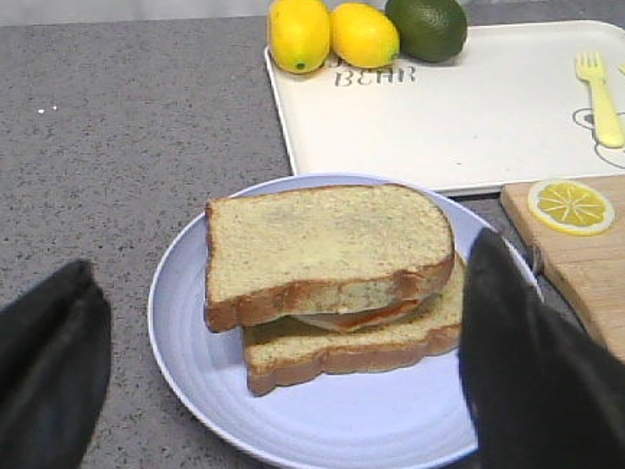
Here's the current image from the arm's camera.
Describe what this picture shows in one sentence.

A sandwich sits on a pale blue plate between two dark, blurry gripper fingers, with a white tray, yellow and green fruit, a yellow fork and a wooden board with a lemon slice nearby on a grey speckled surface.

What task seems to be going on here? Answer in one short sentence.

The gripper seems to be assembling or handling a sandwich on a plate.

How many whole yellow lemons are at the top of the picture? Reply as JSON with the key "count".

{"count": 2}

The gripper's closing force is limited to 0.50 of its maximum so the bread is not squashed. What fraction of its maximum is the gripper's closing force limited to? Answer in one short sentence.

The closing force is limited to 0.50 of its maximum.

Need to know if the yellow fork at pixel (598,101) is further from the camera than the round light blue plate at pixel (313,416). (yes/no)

yes

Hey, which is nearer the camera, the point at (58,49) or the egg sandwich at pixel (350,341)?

the egg sandwich at pixel (350,341)

